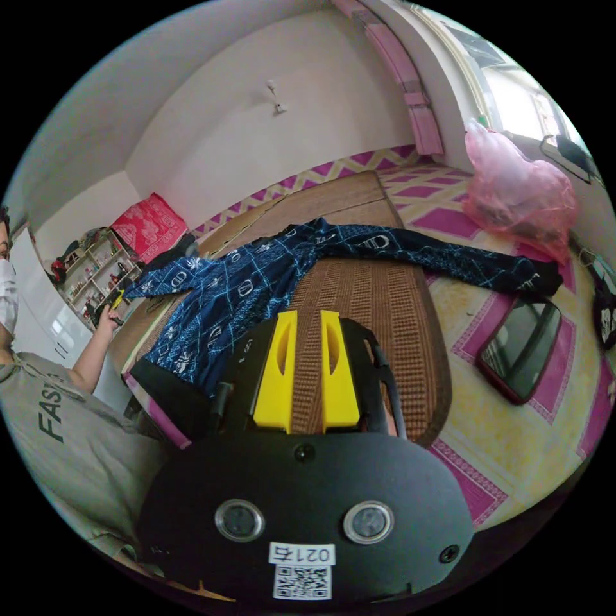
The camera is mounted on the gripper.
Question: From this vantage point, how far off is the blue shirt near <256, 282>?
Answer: Its depth is about 18.7 in.

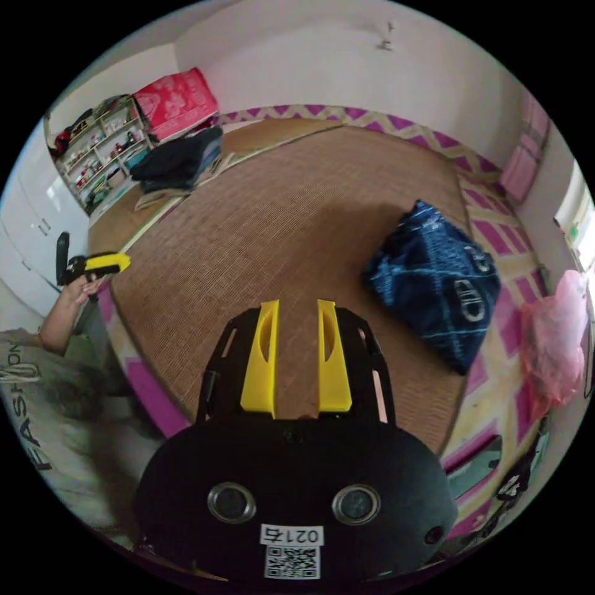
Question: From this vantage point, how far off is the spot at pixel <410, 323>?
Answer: Its depth is about 9.0 in.

